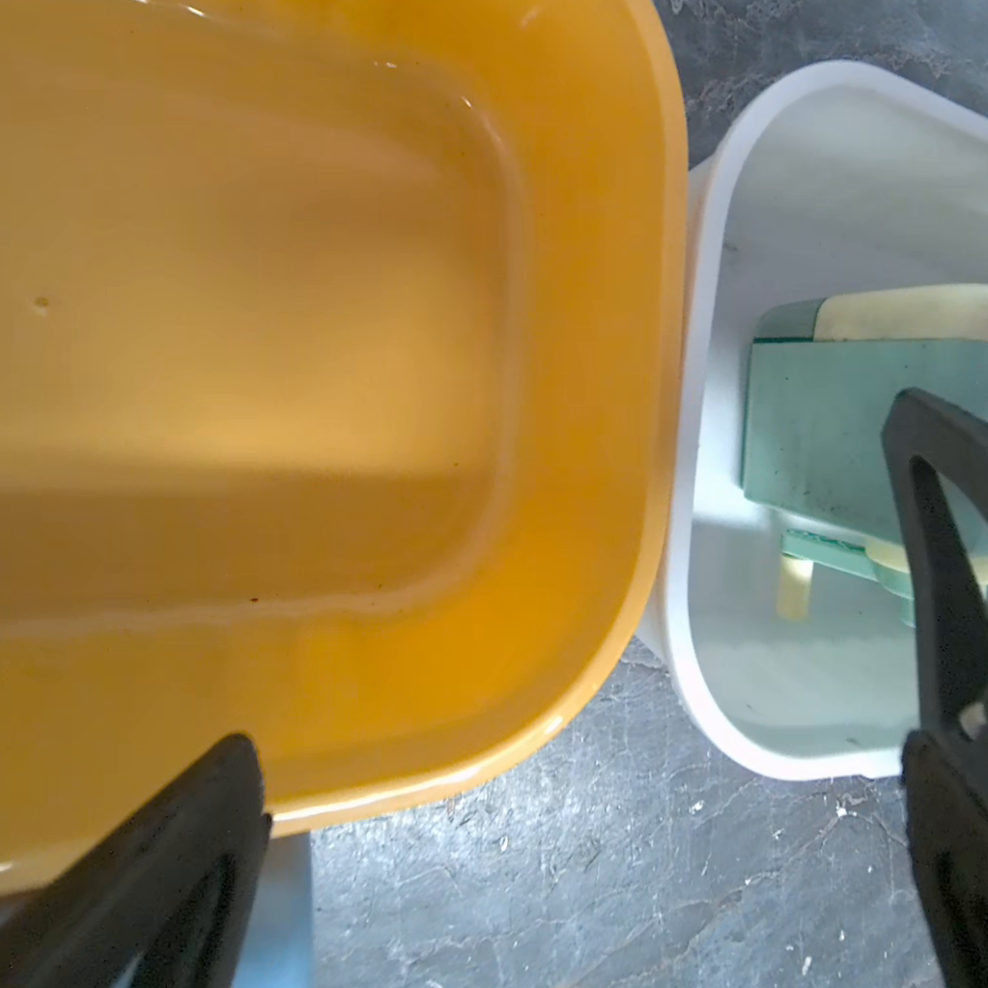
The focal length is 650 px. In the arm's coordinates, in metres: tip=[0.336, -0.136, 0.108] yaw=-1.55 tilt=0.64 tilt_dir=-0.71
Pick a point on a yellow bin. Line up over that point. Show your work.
Yellow bin: pixel (644, 300)
Where the gripper would land: (460, 645)
Offset right in the picture ≈ 0.032 m
Offset up in the picture ≈ 0.071 m
Picture right, in the arm's axes = (cos(yaw), sin(yaw)) = (cos(-1.55), sin(-1.55)) = (0.021, -1.000)
Picture up, in the arm's axes = (-sin(yaw), cos(yaw)) = (1.000, 0.021)
Move = offset right × picture right + offset up × picture up = 0.032 × (0.021, -1.000) + 0.071 × (1.000, 0.021) = (0.072, -0.031) m
Goal = tip + move = (0.336, -0.136) + (0.072, -0.031) = (0.408, -0.167) m
Length of the move = √(0.072² + (-0.031)²) = 0.078 m
Lined up to begin with (within 0.02 m)? 0.078 ≥ 0.02, so no
